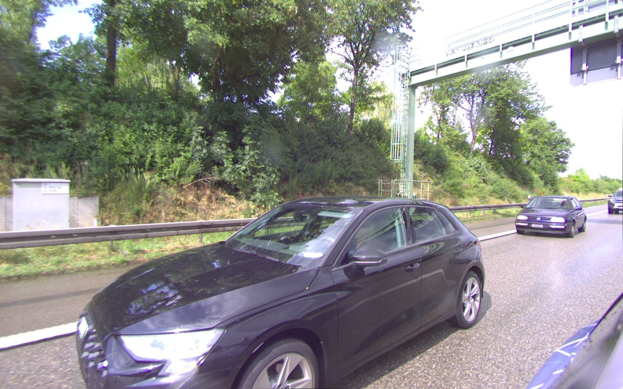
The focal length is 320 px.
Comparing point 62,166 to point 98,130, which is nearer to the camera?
point 62,166

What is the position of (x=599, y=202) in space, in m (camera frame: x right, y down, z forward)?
(39.97, 1.51, 44.04)

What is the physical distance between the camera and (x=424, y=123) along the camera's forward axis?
44286 mm

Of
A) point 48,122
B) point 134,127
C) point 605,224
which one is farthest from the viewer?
point 605,224

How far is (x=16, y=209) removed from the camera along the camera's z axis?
725 centimetres

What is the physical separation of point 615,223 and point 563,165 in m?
37.5

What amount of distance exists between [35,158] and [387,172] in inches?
703

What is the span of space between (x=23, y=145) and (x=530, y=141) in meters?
55.4

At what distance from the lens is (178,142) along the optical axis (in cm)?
1196

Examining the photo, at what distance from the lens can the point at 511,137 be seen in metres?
37.2

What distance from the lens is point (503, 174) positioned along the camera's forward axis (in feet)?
117

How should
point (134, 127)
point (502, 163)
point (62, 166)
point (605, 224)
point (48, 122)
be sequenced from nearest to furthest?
1. point (62, 166)
2. point (48, 122)
3. point (134, 127)
4. point (605, 224)
5. point (502, 163)

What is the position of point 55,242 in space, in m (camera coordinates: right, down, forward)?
(-4.74, 0.94, 6.08)

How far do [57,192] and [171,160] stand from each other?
4433 millimetres

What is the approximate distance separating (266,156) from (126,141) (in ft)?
16.5

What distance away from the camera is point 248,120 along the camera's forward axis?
12603mm

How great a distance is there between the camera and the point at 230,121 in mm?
13234

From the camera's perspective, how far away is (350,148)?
66.1ft

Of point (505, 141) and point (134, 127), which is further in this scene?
point (505, 141)

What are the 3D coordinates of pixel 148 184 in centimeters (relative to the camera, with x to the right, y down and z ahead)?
(-523, -20, 1059)

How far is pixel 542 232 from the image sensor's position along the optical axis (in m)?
11.7

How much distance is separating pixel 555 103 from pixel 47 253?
124ft

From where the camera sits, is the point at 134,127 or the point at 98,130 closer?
the point at 98,130
